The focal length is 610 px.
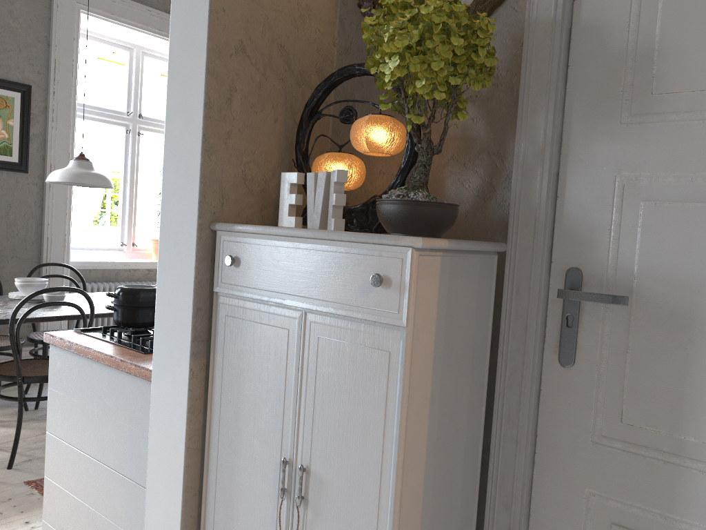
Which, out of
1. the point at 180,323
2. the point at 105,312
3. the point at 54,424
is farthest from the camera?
the point at 105,312

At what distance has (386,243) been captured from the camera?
1.22 meters

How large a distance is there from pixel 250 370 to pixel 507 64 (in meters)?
0.99

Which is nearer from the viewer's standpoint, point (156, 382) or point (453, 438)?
point (453, 438)

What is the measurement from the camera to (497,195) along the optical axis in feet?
5.05

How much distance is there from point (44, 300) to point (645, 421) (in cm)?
365

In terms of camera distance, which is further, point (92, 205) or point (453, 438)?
point (92, 205)

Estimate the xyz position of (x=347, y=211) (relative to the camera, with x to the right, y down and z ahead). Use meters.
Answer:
(-0.08, -0.14, 1.58)

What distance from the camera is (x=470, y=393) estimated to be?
55.4 inches

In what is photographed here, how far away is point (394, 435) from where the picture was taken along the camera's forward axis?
122cm

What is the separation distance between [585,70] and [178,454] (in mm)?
1382

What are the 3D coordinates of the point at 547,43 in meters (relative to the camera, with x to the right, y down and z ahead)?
(0.39, -0.51, 1.40)

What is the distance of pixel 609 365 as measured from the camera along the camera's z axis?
4.42ft

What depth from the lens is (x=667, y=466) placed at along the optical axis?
127 cm

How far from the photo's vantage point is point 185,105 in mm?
1588

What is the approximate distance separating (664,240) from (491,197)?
430 mm

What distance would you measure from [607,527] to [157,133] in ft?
17.0

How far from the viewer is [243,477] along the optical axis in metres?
1.51

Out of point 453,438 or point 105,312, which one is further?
point 105,312

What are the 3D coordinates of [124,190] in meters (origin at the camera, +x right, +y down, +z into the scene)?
(-2.23, -0.65, 5.34)

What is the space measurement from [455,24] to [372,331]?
0.66m

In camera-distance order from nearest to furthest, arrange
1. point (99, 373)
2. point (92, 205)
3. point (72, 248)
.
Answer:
point (99, 373), point (72, 248), point (92, 205)

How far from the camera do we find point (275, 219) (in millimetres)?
1750
